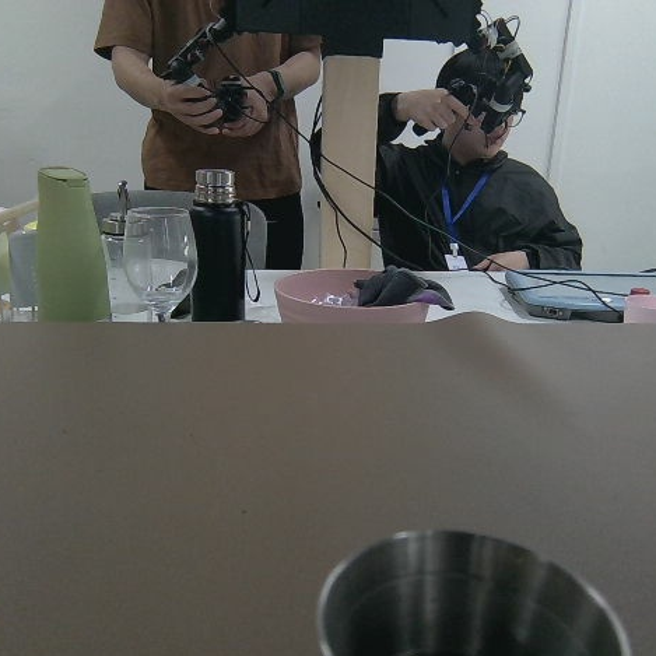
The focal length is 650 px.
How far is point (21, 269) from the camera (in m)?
0.715
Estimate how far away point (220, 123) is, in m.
1.393
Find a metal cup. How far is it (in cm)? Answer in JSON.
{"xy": [425, 600], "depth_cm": 12.3}
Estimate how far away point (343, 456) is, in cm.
38.4
